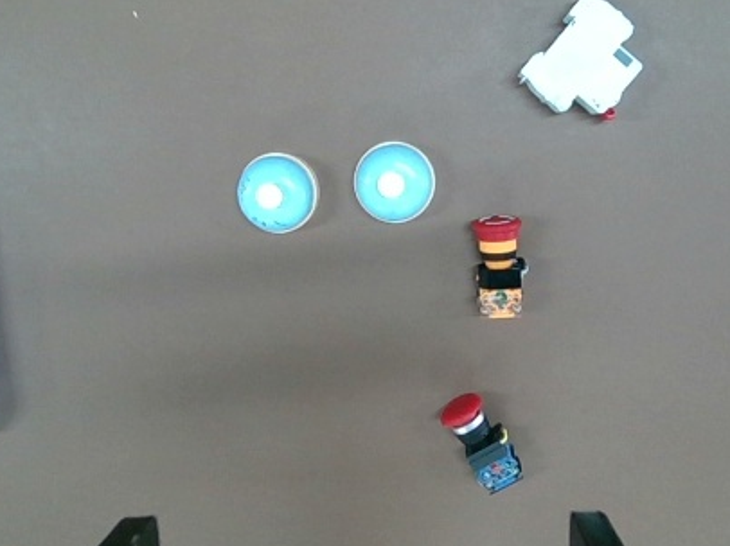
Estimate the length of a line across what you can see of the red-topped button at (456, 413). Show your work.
Actual size ≈ 3.7 cm
Opposite edges: (441, 421), (481, 401)
Size in the image = √((481 - 441)² + (421 - 401)²) = 45 px
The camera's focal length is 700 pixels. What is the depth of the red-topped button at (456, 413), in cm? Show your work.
Distance from the camera = focal length · actual size / size in the image = 700 · 3.7 / 45 = 57.6 cm
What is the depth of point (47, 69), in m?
0.561
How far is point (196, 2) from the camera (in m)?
0.542
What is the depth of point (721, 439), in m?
0.578
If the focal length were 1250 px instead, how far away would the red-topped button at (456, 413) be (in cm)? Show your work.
Distance from the camera = focal length · actual size / size in the image = 1250 · 3.7 / 45 = 102.8 cm
